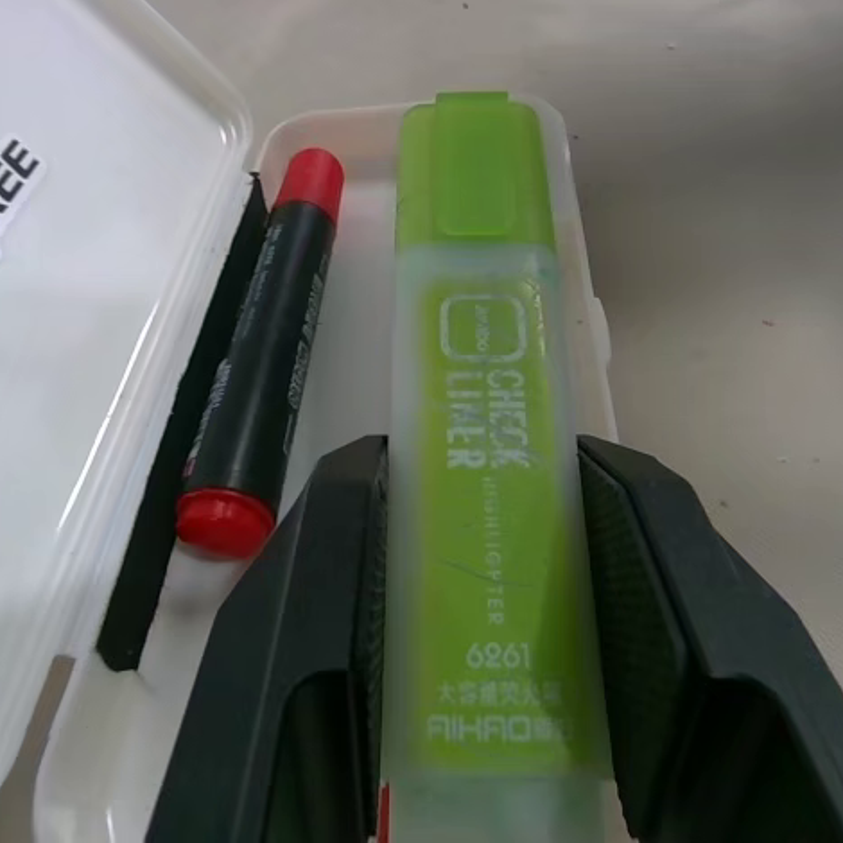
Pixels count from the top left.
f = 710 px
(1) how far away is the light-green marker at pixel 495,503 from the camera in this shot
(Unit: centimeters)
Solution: 8.2 cm
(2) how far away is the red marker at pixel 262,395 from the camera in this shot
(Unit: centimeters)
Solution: 14.2 cm
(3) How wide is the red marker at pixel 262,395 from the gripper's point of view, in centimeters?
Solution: 1.6 cm
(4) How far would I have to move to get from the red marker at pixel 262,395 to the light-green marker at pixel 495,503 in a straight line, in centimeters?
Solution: 7.4 cm
